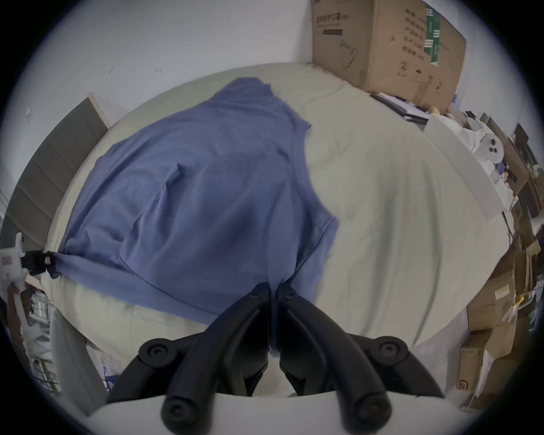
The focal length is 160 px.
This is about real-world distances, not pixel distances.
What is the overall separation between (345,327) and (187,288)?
150mm

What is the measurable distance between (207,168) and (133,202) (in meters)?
0.14

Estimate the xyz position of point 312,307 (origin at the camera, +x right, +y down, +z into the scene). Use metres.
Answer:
(0.021, 0.046, 0.073)

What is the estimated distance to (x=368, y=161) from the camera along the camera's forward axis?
19.4cm

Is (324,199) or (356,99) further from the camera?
(356,99)

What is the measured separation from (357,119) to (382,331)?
0.34m

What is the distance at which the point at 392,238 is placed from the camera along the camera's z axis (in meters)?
0.14

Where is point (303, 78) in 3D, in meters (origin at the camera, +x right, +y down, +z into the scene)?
(0.108, -0.471, 0.407)

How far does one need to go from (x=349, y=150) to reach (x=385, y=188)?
77 mm

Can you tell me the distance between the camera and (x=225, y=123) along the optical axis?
25.5 cm

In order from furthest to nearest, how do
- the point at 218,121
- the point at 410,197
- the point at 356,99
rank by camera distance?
1. the point at 356,99
2. the point at 218,121
3. the point at 410,197

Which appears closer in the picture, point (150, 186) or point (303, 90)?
point (150, 186)

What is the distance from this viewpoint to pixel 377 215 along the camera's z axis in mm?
154

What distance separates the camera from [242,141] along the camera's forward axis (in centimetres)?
22.5

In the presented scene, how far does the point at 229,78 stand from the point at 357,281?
795mm

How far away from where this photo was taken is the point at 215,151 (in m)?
0.22

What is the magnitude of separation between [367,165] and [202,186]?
0.22 meters

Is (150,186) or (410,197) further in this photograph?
(150,186)

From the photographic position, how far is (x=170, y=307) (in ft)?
0.42

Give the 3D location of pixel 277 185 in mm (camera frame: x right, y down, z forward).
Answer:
(6, -37, 178)

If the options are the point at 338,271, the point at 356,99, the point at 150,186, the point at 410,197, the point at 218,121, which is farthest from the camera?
the point at 356,99

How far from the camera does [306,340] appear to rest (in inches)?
2.17

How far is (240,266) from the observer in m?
0.14
